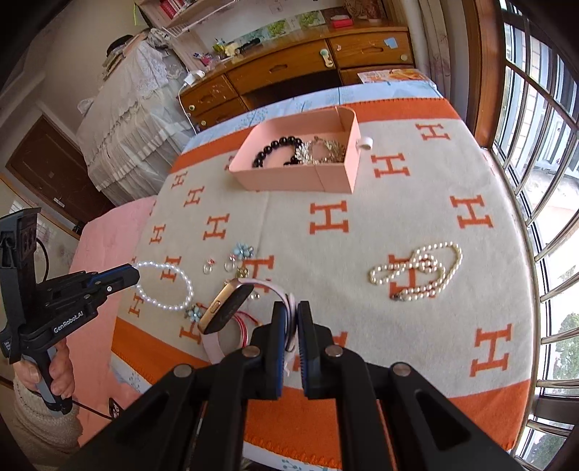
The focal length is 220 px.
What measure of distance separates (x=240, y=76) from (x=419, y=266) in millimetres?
1078

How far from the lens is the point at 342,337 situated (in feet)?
0.627

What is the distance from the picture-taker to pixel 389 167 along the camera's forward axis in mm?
251

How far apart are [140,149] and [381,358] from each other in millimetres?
1653

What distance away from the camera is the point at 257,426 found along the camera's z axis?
17.6cm

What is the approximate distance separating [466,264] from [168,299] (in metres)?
0.393

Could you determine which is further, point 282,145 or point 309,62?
point 309,62

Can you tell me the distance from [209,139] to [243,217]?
13.27 inches

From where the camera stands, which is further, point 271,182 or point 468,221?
point 271,182

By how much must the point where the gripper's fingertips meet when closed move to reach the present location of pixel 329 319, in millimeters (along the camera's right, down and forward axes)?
(37, 30, 75)

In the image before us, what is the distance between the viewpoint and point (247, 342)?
225 millimetres

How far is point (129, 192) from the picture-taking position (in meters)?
1.522

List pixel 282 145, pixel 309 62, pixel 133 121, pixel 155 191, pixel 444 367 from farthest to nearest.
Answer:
pixel 155 191 > pixel 133 121 > pixel 309 62 > pixel 282 145 > pixel 444 367

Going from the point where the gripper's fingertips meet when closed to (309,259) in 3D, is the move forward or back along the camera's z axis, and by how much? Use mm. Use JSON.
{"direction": "forward", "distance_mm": 111}

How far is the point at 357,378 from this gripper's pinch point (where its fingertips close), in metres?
0.075

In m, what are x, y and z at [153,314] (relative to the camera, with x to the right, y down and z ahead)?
(-0.225, 0.106, 0.304)

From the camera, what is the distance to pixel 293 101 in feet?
1.408

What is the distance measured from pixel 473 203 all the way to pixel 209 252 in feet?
1.165

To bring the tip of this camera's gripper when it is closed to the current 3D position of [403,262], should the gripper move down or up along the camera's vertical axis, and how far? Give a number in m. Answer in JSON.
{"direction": "up", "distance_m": 0.025}

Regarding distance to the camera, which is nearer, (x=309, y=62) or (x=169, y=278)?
(x=169, y=278)

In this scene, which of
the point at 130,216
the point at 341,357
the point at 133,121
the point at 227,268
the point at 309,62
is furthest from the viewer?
the point at 133,121

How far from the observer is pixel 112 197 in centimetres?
170.6

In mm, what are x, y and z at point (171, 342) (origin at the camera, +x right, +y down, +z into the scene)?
(-170, 133, 265)

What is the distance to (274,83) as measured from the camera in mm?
809

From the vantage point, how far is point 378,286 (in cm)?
19.9

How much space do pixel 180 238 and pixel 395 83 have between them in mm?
541

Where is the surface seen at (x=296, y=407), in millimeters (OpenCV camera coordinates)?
(6, 151, 175)
